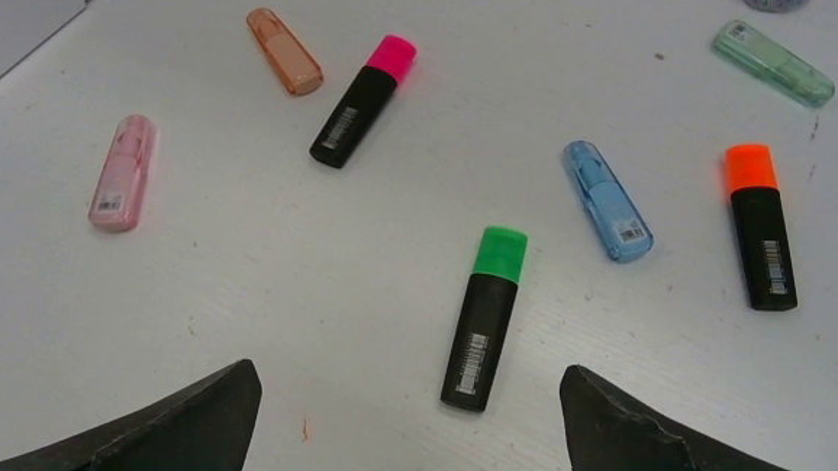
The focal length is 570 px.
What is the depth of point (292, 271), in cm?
33.3
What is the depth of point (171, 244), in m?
0.343
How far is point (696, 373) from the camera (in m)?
0.303
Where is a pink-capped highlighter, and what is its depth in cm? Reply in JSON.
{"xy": [115, 206], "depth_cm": 33.9}
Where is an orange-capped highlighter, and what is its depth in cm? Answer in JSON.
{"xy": [297, 71], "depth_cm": 37.9}
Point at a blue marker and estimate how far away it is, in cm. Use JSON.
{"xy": [627, 238], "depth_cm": 32.1}
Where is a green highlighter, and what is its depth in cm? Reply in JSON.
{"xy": [740, 42], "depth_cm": 38.0}
